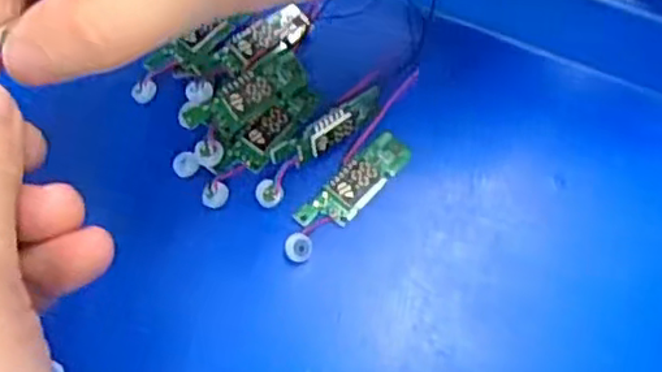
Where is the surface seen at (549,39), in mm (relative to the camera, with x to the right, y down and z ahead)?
(74, -50, 262)

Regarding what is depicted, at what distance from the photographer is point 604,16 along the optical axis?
253 millimetres

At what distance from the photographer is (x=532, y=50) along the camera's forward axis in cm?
26.6

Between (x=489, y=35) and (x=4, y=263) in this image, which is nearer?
(x=4, y=263)

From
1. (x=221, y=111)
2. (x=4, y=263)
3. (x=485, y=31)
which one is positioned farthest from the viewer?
(x=485, y=31)

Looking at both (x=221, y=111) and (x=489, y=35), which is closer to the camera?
(x=221, y=111)

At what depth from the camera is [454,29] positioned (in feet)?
0.881

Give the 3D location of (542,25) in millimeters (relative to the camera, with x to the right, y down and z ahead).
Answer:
(72, -54, 260)

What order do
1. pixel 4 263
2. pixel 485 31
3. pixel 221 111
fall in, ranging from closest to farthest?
pixel 4 263 → pixel 221 111 → pixel 485 31

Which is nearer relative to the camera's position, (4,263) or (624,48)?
(4,263)

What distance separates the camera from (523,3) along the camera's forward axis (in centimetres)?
25.7

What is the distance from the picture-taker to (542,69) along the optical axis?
0.268m

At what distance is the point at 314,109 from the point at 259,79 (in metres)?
0.020

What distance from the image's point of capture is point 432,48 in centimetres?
27.2

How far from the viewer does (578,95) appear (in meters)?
0.268

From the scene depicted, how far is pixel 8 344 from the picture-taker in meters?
0.131

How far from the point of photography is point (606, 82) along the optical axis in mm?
264

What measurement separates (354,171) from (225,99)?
0.045 meters

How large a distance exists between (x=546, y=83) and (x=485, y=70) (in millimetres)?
22

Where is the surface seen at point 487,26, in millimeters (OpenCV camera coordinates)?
(54, -55, 266)

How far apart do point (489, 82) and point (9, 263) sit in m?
0.183

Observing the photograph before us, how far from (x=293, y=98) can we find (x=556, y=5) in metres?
0.092

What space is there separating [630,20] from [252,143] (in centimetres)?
12.9
